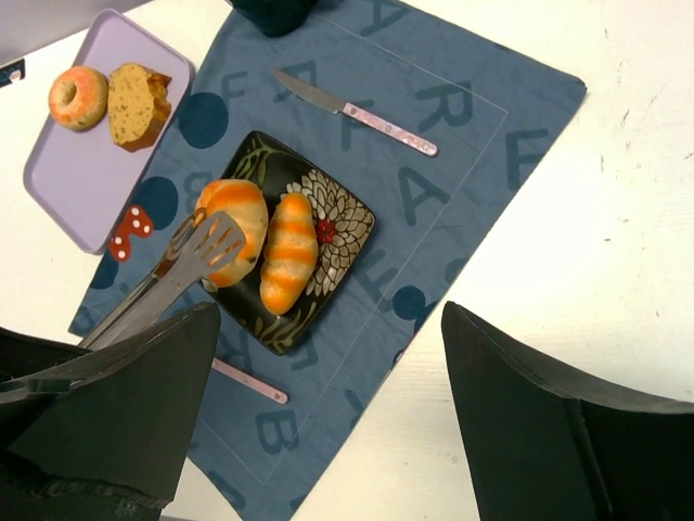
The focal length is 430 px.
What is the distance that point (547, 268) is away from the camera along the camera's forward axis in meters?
0.386

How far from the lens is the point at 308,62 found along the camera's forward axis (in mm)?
485

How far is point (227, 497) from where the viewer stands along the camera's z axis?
1.661ft

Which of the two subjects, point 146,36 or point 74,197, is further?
point 74,197

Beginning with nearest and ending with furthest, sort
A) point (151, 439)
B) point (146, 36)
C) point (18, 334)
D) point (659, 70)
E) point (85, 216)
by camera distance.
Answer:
1. point (151, 439)
2. point (18, 334)
3. point (659, 70)
4. point (146, 36)
5. point (85, 216)

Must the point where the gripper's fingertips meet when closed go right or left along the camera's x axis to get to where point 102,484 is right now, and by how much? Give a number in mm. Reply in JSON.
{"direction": "left", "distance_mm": 39}

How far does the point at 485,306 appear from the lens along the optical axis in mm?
405

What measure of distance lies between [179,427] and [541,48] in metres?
0.438

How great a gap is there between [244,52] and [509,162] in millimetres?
345

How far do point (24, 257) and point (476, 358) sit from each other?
0.783 meters

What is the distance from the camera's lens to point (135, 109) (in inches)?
21.83

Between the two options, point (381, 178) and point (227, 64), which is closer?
point (381, 178)

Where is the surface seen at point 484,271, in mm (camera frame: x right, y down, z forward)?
(131, 5, 407)

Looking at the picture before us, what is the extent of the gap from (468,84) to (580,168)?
0.134 meters

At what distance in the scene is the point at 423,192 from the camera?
16.86 inches

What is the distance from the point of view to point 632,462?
0.057 metres

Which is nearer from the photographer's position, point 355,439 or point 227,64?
point 355,439

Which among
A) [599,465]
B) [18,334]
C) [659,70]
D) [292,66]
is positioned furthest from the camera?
[292,66]

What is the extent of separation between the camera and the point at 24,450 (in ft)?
0.191

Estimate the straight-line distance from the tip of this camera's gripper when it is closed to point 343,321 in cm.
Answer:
30.8

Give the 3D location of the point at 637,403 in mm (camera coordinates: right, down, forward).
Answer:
(48, 22, 69)

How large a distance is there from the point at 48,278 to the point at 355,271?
20.04 inches

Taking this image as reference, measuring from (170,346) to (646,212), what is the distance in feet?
1.307

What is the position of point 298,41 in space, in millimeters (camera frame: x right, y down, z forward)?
(-57, -262, 491)

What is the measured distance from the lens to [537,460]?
8.2 centimetres

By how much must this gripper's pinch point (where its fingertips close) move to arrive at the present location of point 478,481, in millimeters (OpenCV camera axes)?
(42, 42, -35)

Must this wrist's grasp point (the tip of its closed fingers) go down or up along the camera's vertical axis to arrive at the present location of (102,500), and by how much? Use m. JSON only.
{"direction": "down", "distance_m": 0.027}
